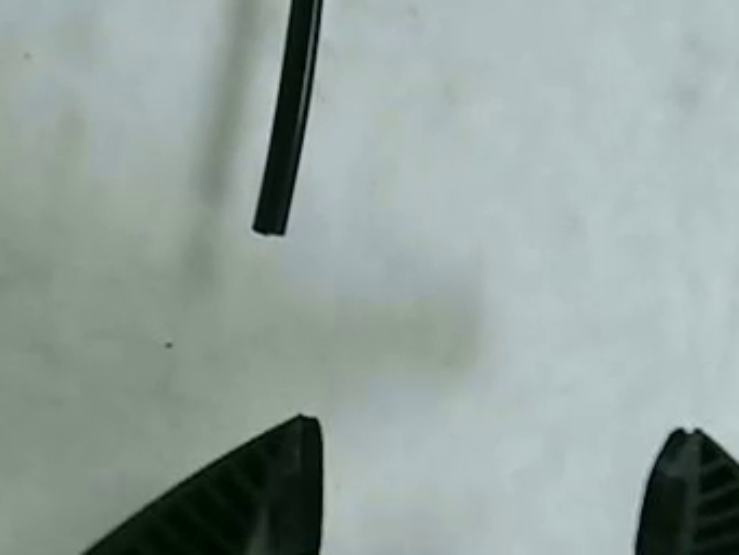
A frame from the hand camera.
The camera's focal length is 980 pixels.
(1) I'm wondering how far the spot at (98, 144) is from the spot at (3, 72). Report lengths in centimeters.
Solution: Somewhere around 1.8 centimeters.
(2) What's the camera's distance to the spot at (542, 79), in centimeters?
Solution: It's 16.6 centimeters away.
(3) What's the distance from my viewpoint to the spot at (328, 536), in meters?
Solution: That's 0.159 meters.
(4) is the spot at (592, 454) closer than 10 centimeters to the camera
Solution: no
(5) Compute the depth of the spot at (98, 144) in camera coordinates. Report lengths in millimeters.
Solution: About 156 millimeters from the camera.
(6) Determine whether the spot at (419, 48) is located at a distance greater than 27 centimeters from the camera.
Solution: no
